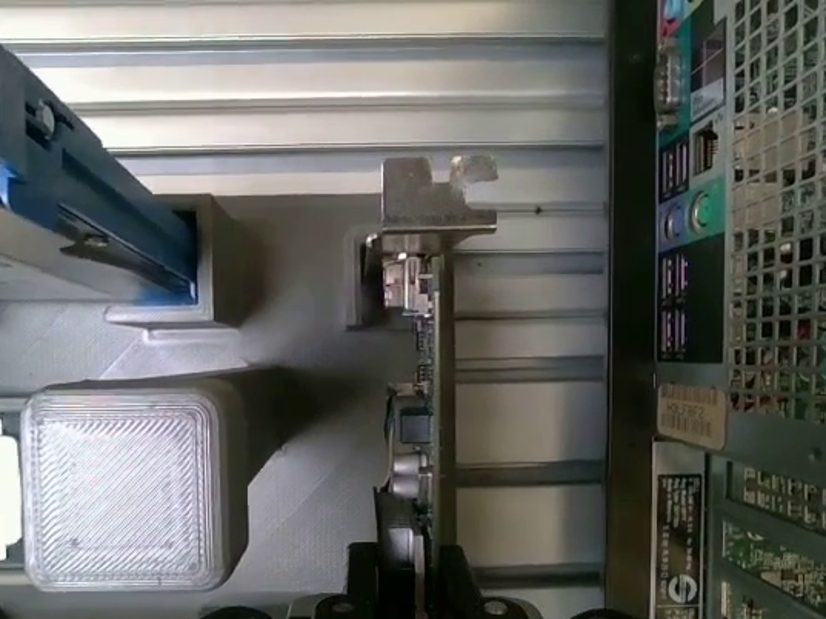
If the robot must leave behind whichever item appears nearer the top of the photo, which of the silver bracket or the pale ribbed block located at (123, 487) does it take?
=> the pale ribbed block
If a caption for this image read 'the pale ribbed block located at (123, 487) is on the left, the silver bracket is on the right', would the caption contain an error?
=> no
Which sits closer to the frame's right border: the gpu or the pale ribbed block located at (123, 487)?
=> the gpu
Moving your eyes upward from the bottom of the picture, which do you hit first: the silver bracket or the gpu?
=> the gpu
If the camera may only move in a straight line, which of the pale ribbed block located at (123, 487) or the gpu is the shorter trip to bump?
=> the pale ribbed block
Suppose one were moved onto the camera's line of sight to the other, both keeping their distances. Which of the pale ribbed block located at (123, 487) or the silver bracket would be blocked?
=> the silver bracket
